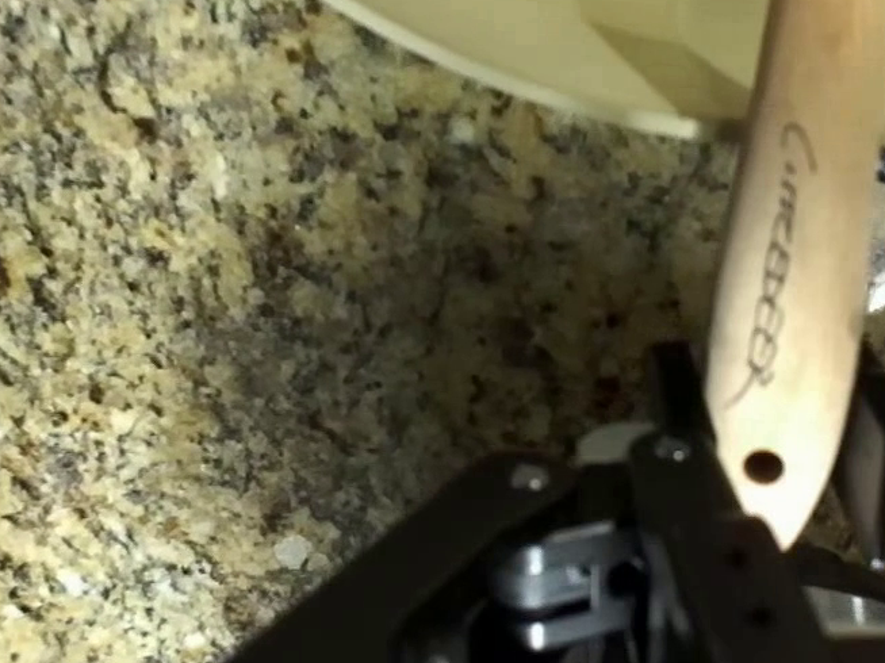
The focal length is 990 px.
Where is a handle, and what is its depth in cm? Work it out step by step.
Location: (793, 269)
Endpoints: (736, 173), (873, 191)
Apparent size = sqrt((873 - 736)^2 + (191 - 173)^2) = 138 px
True size ≈ 2.0 cm
Depth = focal length * true size / apparent size = 990 * 2.0 / 138 = 14.3 cm
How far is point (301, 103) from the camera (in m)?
0.29
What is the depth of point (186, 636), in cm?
38.5
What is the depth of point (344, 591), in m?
0.10
